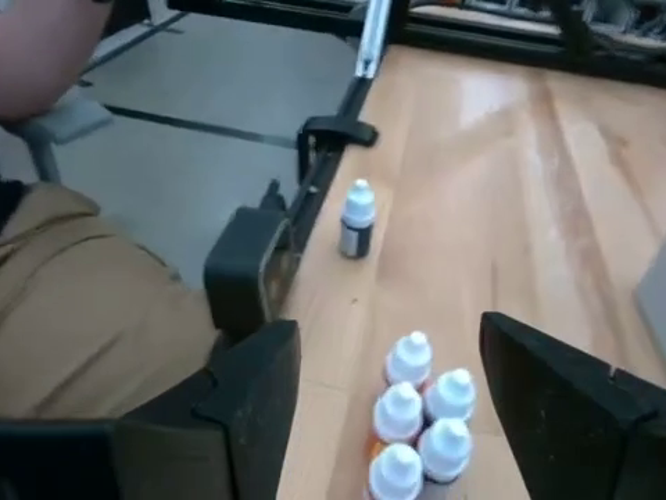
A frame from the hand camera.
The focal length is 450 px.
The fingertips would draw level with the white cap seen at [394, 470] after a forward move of 1.4 cm.
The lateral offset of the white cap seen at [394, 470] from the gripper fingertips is 0.4 cm to the right.
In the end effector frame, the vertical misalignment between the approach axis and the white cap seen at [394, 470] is 6.1 cm down.
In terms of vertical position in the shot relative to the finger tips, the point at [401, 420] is further down.
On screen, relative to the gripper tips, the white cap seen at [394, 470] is lower.
